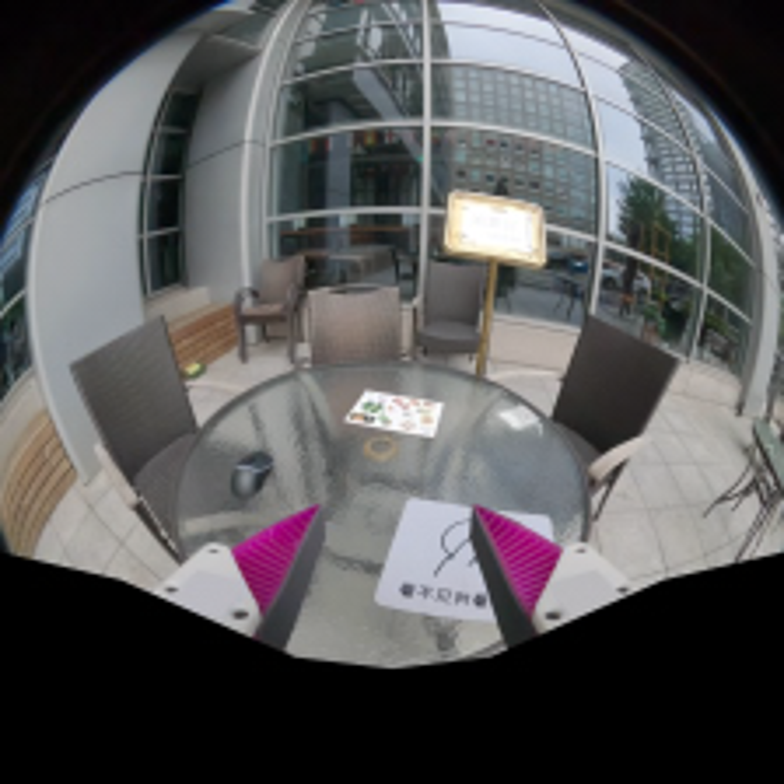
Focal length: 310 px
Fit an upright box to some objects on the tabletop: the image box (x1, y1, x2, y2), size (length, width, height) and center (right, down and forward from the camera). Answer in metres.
black computer mouse: [231, 452, 273, 497]; [0.098, 0.055, 0.038]; [-0.263, 0.160, 0.523] m

